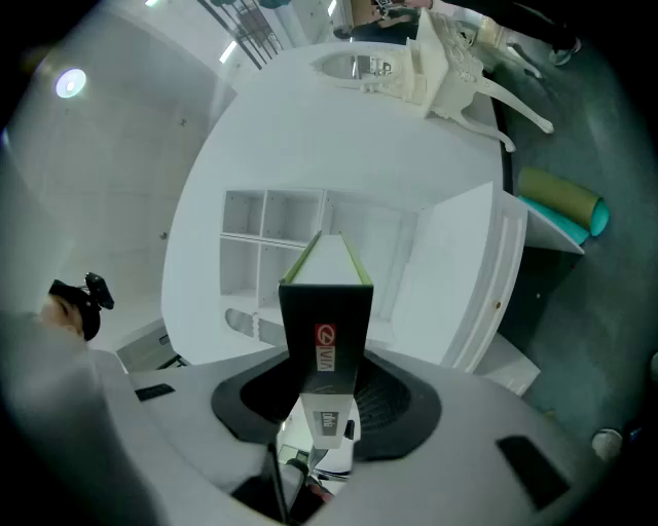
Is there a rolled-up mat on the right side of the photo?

Yes, there is something that looks like a rolled-up mat on the right.

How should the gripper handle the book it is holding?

Keep a firm, even grip on both covers so that it doesn't slip or fall open.

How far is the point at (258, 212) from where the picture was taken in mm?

1002 mm or so.

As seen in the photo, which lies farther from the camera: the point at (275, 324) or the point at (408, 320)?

The more distant is the point at (275, 324).

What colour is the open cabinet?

The open cabinet is white.

